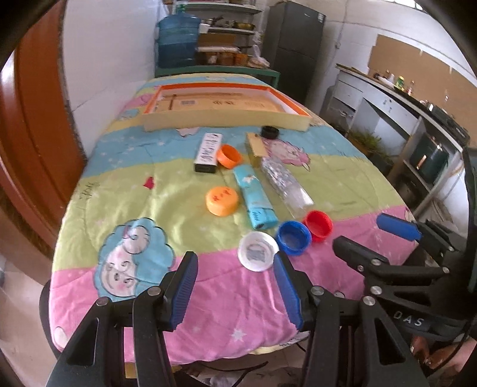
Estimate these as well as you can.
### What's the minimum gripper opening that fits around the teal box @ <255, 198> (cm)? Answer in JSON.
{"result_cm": 2.2}

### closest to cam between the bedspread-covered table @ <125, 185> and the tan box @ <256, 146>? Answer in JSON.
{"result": "bedspread-covered table"}

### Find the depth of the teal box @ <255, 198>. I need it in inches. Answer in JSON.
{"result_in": 6.8}

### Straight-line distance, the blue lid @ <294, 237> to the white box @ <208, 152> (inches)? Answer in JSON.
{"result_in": 5.4}

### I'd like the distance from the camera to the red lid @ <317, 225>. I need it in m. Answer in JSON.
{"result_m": 0.170}

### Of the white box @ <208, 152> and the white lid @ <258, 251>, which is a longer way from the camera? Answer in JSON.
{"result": "white box"}

